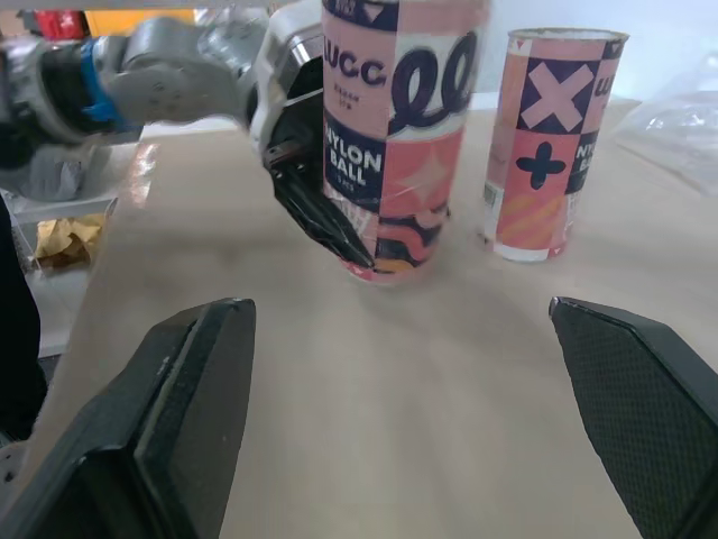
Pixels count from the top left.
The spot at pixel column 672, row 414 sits 6.4 cm from the camera.
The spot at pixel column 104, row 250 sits 33.0 cm from the camera.
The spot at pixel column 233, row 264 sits 31.1 cm from the camera.
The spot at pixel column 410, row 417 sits 20.4 cm from the camera.
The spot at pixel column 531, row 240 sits 30.3 cm from the camera.
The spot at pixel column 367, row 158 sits 19.6 cm from the camera.
